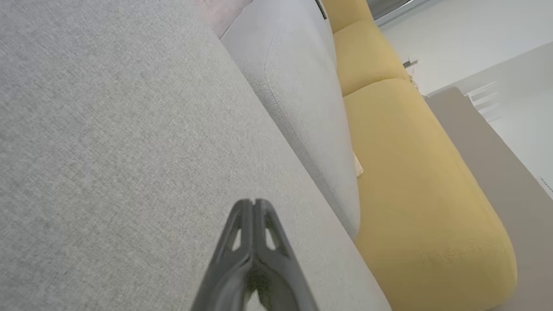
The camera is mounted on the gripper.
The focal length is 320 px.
how far apart point x=136, y=50 and point x=62, y=232
Report lengths in cm.
14.4 cm
How distant is point x=143, y=183 from point x=186, y=293 (cm)?
7.1 cm
Under 30 cm from the camera, point x=143, y=183? Write 1 for yes and 0 for no.
1
i need the depth for point x=329, y=121
Report lengths in cm.
87.0 cm
